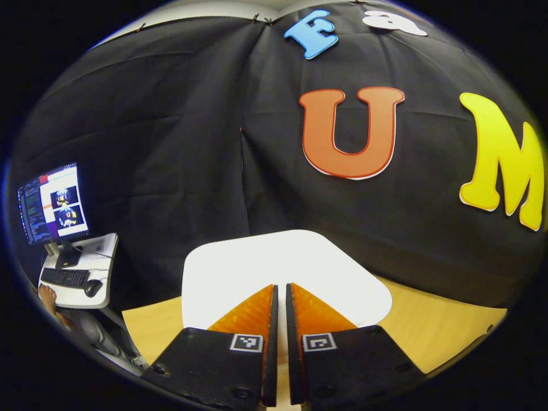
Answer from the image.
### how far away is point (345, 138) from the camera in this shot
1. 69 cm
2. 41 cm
2.

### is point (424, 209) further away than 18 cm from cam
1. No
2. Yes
2.

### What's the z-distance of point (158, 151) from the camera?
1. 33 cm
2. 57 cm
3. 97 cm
2.

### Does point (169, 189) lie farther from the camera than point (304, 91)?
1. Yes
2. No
1.

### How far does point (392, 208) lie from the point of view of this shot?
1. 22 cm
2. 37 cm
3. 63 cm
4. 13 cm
2.

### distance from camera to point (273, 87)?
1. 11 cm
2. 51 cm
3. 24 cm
2.

